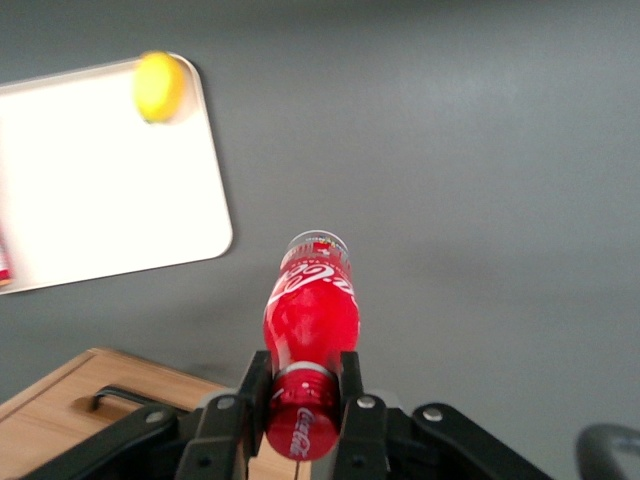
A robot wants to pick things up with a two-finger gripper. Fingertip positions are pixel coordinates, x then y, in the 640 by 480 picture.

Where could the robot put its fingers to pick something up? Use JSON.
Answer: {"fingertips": [[129, 90], [197, 91]]}

